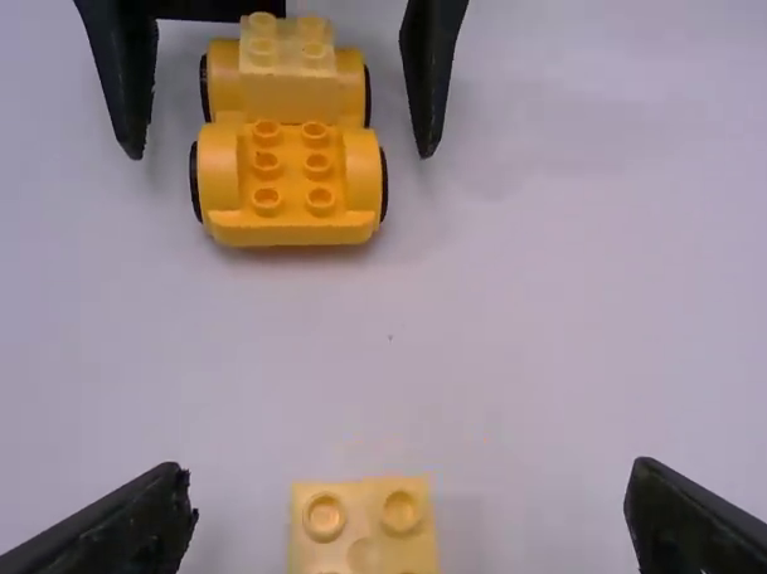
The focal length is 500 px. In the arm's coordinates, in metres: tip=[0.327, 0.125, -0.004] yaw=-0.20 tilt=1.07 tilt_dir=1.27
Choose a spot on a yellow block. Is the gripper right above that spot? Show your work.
Yellow block: at (363, 510)
Spot straight below the gripper: (395, 508)
Gap right in the image ≈ -0.007 m
Gap up in the image ≈ 0.000 m
Image right, in the arm's axes = (cos(yaw), sin(yaw)) = (cos(-0.20), sin(-0.20)) = (0.980, -0.199)
Image up, in the arm's axes = (-sin(yaw), cos(yaw)) = (0.199, 0.980)
Move = gap right × image right + gap up × image up = -0.007 × (0.980, -0.199) + 0.000 × (0.199, 0.980) = (-0.007, 0.001) m
Target = tip + move = (0.327, 0.125) + (-0.007, 0.001) = (0.320, 0.126) m
Length of the move = √((-0.007)² + 0.001²) = 0.007 m
Lined up (within 0.02 m)? 0.007 < 0.02, so yes
